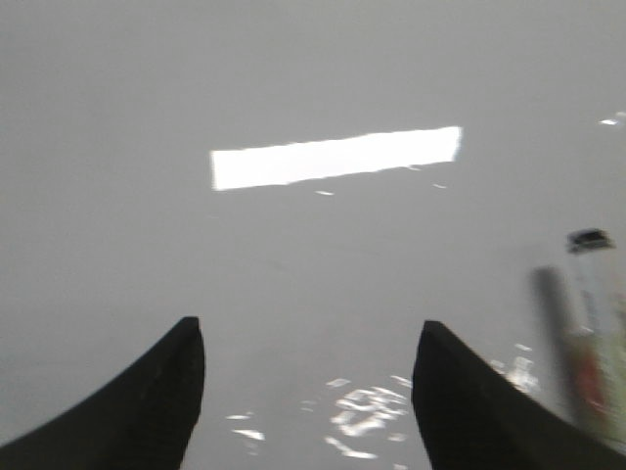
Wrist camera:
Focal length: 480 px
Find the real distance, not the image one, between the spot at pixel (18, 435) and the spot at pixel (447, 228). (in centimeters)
I'd say 20.4 cm.
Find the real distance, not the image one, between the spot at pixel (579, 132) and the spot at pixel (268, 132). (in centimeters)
I'd say 17.2 cm.
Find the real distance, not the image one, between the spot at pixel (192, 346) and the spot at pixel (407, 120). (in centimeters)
I'd say 19.4 cm.
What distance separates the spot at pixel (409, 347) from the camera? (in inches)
8.7 in.
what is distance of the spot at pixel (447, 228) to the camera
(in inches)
9.4 in.
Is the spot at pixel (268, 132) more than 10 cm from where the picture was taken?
Yes.
